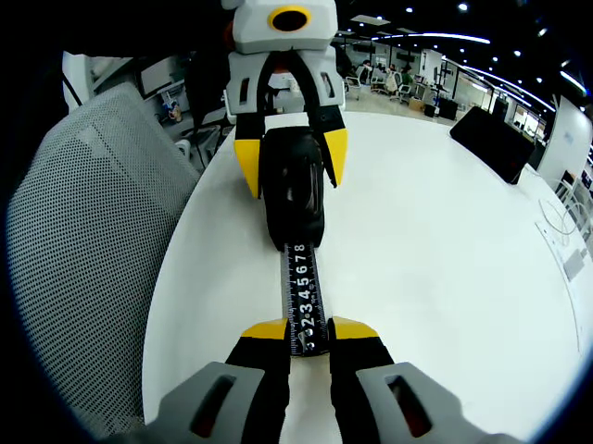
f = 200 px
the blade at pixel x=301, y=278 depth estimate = 5 inches
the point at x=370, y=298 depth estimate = 5 inches
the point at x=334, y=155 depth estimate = 6 inches
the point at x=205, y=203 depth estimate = 8 inches
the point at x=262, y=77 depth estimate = 5 inches
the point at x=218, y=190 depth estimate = 9 inches
